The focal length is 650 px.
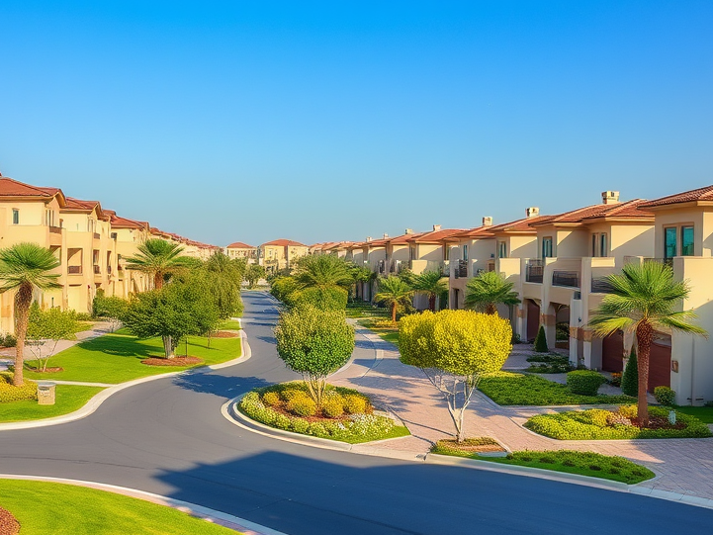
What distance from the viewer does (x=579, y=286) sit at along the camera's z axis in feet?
117

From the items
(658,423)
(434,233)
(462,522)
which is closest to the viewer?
(462,522)

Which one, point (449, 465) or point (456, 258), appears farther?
point (456, 258)

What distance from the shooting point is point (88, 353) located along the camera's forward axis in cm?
3633

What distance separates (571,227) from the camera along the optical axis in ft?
130

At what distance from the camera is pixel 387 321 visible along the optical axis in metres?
58.3

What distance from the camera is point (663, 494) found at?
1527 centimetres

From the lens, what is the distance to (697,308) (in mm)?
24505

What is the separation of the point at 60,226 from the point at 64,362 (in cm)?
1946

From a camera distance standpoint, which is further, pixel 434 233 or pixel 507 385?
pixel 434 233

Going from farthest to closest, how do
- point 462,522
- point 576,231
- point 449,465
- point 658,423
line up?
point 576,231 > point 658,423 > point 449,465 > point 462,522

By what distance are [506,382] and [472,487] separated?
14.6 meters

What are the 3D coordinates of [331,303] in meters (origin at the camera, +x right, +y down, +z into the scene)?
(-1.66, 2.37, 42.88)

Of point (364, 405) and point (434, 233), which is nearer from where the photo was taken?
point (364, 405)

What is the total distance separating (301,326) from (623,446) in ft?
36.0

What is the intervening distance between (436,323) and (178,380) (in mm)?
15115

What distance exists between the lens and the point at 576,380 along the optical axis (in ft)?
88.0

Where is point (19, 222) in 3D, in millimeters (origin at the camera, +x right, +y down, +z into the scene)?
(-22854, -3002, 43118)

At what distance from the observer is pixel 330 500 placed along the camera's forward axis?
14405 millimetres

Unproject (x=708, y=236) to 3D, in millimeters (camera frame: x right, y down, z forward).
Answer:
(13879, -1194, 26459)

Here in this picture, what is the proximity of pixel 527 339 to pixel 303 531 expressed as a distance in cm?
3408

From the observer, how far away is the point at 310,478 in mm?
16136

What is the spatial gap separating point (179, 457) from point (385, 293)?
40.8m
